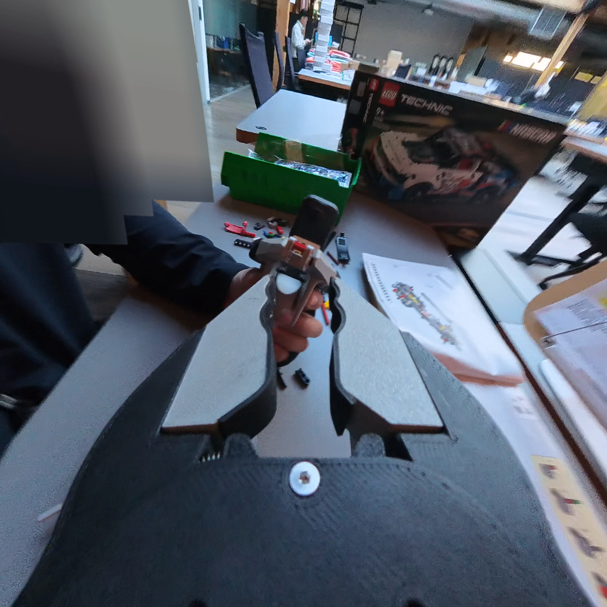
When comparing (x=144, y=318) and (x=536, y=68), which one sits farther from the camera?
(x=536, y=68)

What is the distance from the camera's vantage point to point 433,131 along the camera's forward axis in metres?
0.586

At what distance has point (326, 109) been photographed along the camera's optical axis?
4.332 feet

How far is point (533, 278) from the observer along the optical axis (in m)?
2.036

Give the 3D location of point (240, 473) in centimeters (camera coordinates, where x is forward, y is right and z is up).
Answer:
(5.0, -1.2, -3.4)

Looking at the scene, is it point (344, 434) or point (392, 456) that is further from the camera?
point (344, 434)

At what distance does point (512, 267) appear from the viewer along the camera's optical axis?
605mm

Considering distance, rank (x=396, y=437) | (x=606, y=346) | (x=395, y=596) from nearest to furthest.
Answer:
(x=395, y=596), (x=396, y=437), (x=606, y=346)

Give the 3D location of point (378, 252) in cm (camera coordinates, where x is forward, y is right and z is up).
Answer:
(54.7, 16.1, 10.9)

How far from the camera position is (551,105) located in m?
4.194

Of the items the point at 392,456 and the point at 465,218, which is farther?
the point at 465,218

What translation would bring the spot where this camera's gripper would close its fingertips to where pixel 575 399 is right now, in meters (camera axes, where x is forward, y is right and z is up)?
(0.204, 0.381, -0.149)

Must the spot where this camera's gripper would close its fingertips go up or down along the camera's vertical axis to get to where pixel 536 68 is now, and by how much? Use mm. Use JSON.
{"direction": "up", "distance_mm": 4550}

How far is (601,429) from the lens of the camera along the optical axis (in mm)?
329

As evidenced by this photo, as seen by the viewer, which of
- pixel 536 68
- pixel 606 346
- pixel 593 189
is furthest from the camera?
pixel 536 68

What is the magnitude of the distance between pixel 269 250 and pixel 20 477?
10.69 inches

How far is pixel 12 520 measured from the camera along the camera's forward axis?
0.618ft

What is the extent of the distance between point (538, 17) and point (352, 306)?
828.9 cm

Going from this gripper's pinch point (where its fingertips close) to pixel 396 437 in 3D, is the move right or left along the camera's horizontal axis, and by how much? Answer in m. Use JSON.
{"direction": "right", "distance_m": 0.023}

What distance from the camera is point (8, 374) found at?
0.724 feet

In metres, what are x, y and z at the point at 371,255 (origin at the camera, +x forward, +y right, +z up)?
(0.531, 0.141, 0.100)

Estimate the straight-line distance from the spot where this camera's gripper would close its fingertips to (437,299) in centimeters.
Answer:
38.3

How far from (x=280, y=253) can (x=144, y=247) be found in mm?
269

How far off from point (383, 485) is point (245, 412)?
0.036m

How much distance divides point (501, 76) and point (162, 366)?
303.57 inches

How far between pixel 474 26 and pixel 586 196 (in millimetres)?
5786

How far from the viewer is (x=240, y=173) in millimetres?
554
